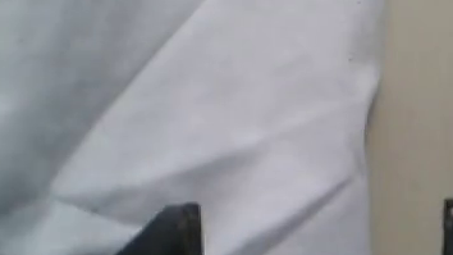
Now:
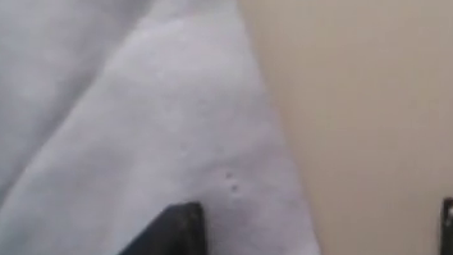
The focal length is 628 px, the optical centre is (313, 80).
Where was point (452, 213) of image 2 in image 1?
on the gripper
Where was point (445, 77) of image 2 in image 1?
out of view
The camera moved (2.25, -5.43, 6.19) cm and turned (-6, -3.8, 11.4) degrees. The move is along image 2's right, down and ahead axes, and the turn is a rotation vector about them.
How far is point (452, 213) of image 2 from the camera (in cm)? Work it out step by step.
In image 1: it moves with the camera, so can't triangulate
Depth ≈ 10.9 cm
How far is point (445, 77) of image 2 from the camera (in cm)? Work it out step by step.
In image 1: out of view, so can't triangulate
Depth ≈ 11.6 cm
